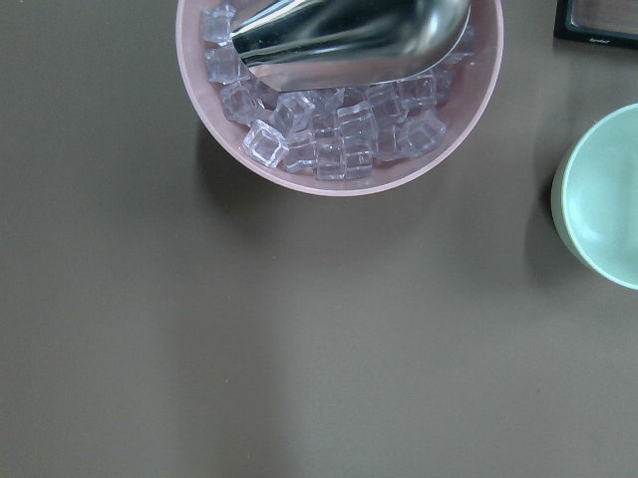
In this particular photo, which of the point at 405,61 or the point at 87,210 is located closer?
the point at 405,61

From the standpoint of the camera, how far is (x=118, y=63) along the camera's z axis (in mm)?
374

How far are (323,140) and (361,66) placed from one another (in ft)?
0.188

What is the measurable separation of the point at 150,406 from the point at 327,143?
256 millimetres

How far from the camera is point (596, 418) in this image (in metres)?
0.382

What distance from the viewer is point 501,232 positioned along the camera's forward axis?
0.379 m

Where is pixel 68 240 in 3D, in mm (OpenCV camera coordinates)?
(-205, 2, 374)

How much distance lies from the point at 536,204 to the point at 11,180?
1.409ft

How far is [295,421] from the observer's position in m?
0.378

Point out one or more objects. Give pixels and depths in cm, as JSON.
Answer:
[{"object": "ice bowl", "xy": [339, 169], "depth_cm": 32.9}, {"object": "mint bowl", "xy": [608, 199], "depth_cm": 37.4}]

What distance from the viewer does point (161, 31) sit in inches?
14.72

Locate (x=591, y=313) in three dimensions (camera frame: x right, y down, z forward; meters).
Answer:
(0.225, 0.063, 0.381)

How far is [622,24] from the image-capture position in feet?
1.220

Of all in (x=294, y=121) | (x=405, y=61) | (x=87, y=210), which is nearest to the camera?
(x=405, y=61)

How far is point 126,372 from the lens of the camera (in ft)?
1.233

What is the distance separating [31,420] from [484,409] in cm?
37.2

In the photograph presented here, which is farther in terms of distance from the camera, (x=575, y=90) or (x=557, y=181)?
(x=575, y=90)

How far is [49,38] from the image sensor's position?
37.2cm
